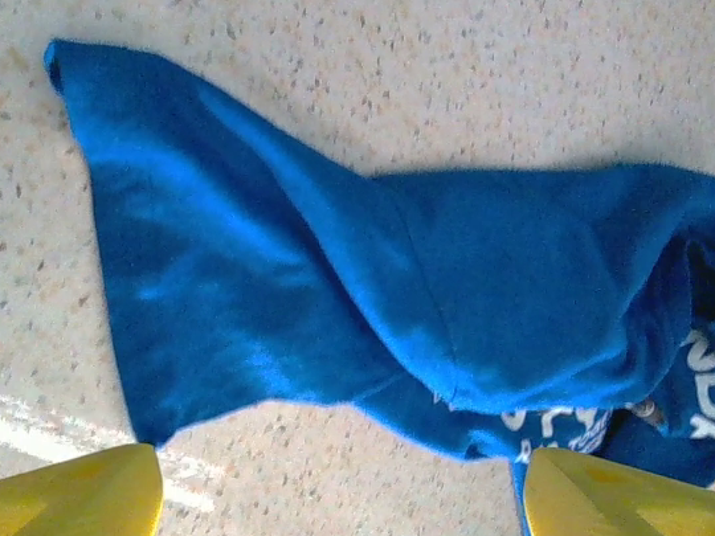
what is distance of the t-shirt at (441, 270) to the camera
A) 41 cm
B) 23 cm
B
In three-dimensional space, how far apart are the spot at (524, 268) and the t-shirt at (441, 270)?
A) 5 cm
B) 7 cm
A
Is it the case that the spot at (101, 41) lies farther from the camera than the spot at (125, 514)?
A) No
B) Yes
B
